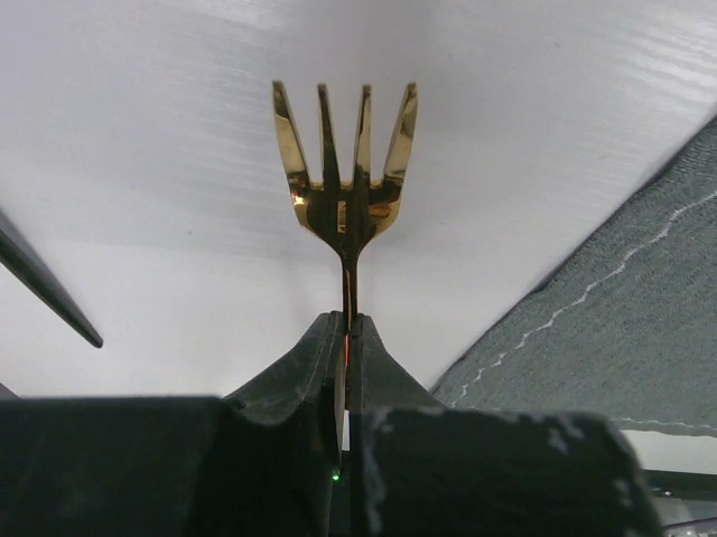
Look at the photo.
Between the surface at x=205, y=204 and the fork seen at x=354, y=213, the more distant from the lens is the surface at x=205, y=204.
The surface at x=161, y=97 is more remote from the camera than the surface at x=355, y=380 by 1.0 inches.
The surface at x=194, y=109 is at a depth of 4.6 inches.
